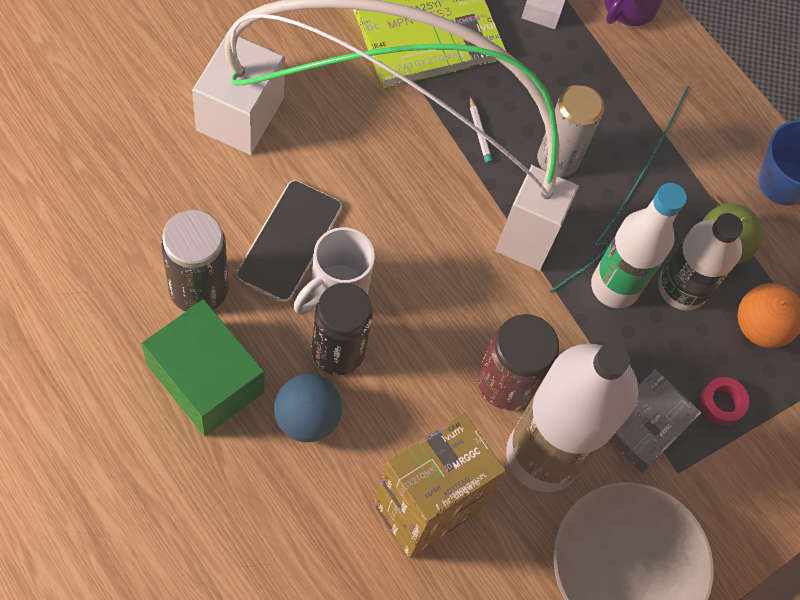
pixel [799, 155] depth value: 1.62 m.
pixel [692, 102] distance from lens: 1.66 m.
line length the box at [437, 484] to the bottle at [638, 249]: 0.35 m.
more distant of the box at [437, 484] / pixel [737, 115]: Pixel [737, 115].
